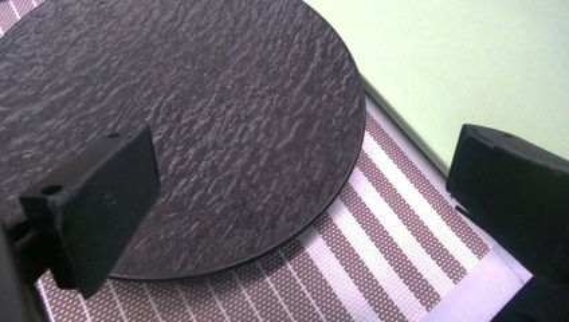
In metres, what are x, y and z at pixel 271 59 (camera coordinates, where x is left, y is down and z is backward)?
(0.008, -0.066, -0.188)

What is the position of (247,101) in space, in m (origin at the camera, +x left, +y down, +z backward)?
(0.022, -0.036, -0.173)

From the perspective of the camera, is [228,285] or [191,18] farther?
[191,18]

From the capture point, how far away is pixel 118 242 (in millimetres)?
69

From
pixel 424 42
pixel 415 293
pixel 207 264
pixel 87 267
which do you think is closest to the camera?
pixel 87 267

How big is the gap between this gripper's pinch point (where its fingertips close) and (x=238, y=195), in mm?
53

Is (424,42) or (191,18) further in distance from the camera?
(424,42)

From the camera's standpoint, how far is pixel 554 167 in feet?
0.198

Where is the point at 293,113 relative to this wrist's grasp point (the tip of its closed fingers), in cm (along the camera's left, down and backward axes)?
(0.0, -2.3, -6.3)

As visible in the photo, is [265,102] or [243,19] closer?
[265,102]

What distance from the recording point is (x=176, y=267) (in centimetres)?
12.6

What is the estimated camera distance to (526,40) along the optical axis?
237 mm

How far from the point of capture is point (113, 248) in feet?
0.222

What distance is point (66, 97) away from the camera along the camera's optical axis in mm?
161

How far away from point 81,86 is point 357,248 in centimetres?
18.0

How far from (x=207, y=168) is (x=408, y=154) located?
12.5 centimetres

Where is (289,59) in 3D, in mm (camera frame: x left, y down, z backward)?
(-3, -66, -188)

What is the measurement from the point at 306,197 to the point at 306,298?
0.165 feet

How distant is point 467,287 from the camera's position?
15.6 centimetres

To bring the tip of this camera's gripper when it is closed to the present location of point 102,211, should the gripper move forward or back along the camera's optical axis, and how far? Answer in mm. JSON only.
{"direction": "back", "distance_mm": 45}

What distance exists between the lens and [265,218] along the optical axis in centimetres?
14.1

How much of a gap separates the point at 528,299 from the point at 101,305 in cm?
22.0

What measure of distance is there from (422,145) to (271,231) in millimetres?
113

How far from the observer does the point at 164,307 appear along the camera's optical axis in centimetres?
13.7

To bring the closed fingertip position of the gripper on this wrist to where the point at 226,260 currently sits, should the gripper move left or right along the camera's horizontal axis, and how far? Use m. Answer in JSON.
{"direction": "left", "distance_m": 0.031}

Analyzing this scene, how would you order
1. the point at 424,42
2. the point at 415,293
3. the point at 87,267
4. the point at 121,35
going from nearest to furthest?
the point at 87,267
the point at 415,293
the point at 121,35
the point at 424,42

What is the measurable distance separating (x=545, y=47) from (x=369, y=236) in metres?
0.227
